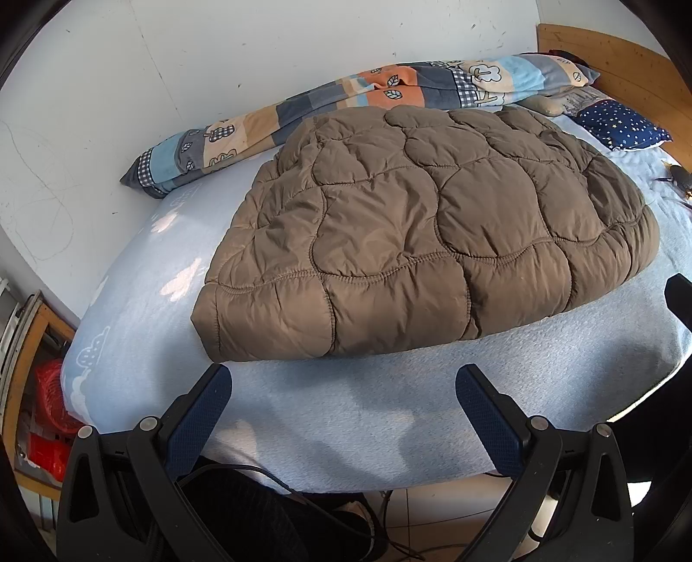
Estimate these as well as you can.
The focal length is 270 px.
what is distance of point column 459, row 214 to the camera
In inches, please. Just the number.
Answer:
7.0
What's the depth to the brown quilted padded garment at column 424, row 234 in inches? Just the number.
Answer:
7.1
